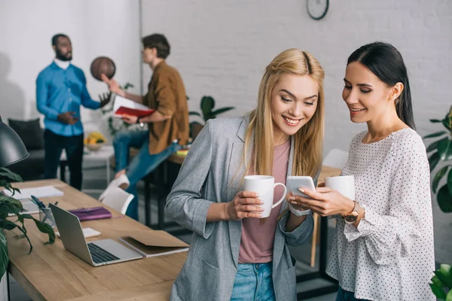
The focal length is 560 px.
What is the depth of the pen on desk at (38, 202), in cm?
246.9
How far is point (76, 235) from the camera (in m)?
2.070
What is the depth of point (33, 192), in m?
3.131
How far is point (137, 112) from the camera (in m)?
4.180
